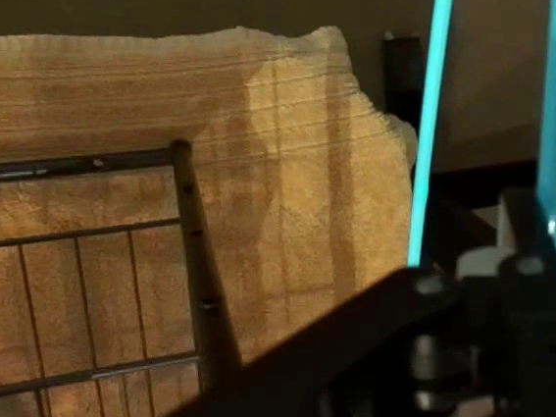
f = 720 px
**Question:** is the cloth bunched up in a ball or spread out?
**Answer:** it's spread out.

**Question:** Quick one: depth of the rack @ (204, 268)?
**Answer:** about 35.4 cm

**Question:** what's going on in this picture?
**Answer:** a dark metal wire rack sits in front of a tan, towel-like cloth in dim warm light, with dark gripper parts and bright cyan strips on the right.

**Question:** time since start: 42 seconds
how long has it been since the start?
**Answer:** it's been 42 seconds.

